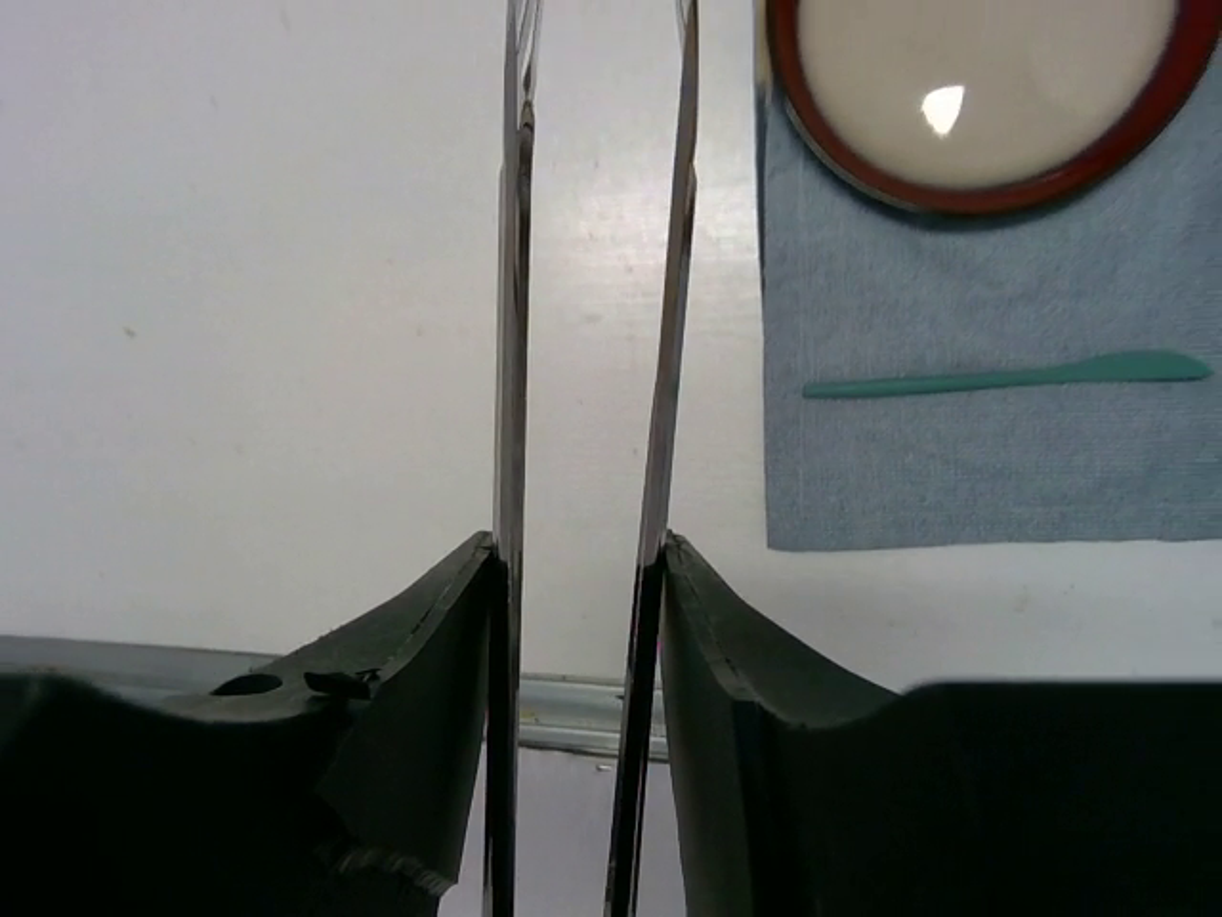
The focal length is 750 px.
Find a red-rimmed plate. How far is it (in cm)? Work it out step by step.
Pixel: (948, 106)
Edges: (789, 106), (1179, 106)
Size in pixels = 1179 - 789 = 390 px
Real size ≈ 17.4 cm
Distance from the camera = focal length × real size / size in pixels = 750 × 17.4 / 390 = 33.5 cm
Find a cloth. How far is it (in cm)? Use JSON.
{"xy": [875, 291], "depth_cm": 38.2}
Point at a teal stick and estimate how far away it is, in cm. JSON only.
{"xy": [1135, 363], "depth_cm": 36.2}
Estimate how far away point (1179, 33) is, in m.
0.339
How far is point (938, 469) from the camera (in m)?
0.387
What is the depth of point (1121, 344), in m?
0.365
